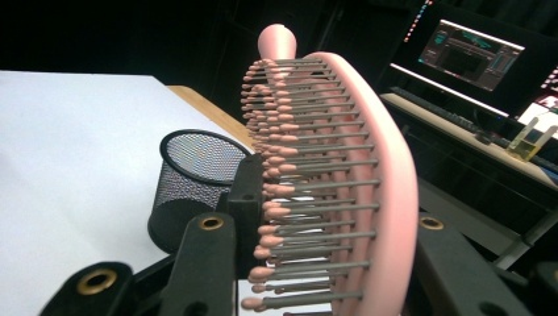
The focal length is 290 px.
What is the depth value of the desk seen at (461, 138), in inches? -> 40.1 in from the camera.
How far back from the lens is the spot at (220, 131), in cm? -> Roughly 53.5 cm.
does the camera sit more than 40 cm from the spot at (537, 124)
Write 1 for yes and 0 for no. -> 1
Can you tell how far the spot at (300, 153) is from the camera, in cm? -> Its depth is about 8.3 cm.
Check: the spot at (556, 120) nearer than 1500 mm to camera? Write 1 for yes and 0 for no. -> 1
